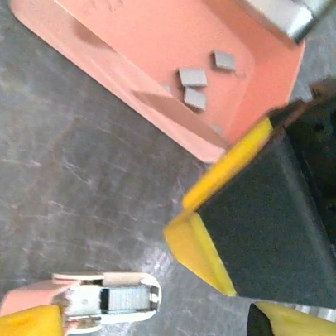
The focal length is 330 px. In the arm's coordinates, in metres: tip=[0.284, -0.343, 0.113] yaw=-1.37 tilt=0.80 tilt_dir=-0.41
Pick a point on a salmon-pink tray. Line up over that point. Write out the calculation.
Salmon-pink tray: pixel (129, 41)
Going straight down, the gripper lands at: (79, 296)
Gap right in the picture ~ 0.035 m
Gap up in the picture ~ 0.158 m
Picture right, in the arm's axes = (cos(yaw), sin(yaw)) = (cos(-1.37), sin(-1.37)) = (0.199, -0.980)
Picture up, in the arm's axes = (-sin(yaw), cos(yaw)) = (0.980, 0.199)
Move = gap right * picture right + gap up * picture up = 0.035 * (0.199, -0.980) + 0.158 * (0.980, 0.199) = (0.162, -0.003) m
Goal = tip + move = (0.284, -0.343) + (0.162, -0.003) = (0.446, -0.346) m
Distance to move = sqrt(0.162**2 + (-0.003)**2) = 0.162 m
Lined up already (within 0.02 m)? 0.162 >= 0.02, so no
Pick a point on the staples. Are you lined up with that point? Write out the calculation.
Staples: pixel (193, 77)
Going straight down, the gripper lands at: (79, 296)
Gap right in the picture ~ 0.083 m
Gap up in the picture ~ 0.143 m
Picture right, in the arm's axes = (cos(yaw), sin(yaw)) = (cos(-1.37), sin(-1.37)) = (0.199, -0.980)
Picture up, in the arm's axes = (-sin(yaw), cos(yaw)) = (0.980, 0.199)
Move = gap right * picture right + gap up * picture up = 0.083 * (0.199, -0.980) + 0.143 * (0.980, 0.199) = (0.157, -0.053) m
Goal = tip + move = (0.284, -0.343) + (0.157, -0.053) = (0.441, -0.396) m
Distance to move = sqrt(0.157**2 + (-0.053)**2) = 0.166 m
Lined up (within 0.02 m)? 0.166 >= 0.02, so no
